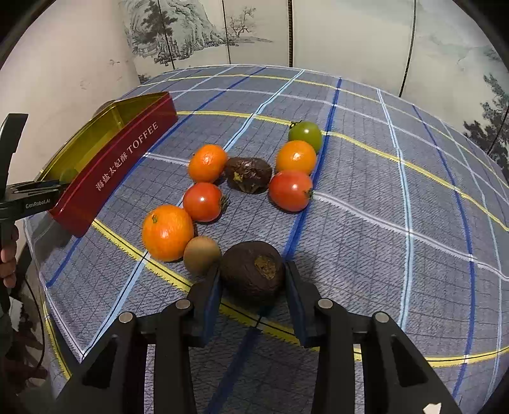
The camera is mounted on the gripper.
Prompt: the dark brown wrinkled fruit @ (251, 267) broader than 2 cm
(Y/N)
Response: Y

Prompt: In this picture, how far from the camera is the small tan fruit @ (202, 250)?
Response: approximately 12.1 cm

Prompt: From this vantage point, how far off is the green tomato @ (306, 131)?
Response: approximately 17.1 cm

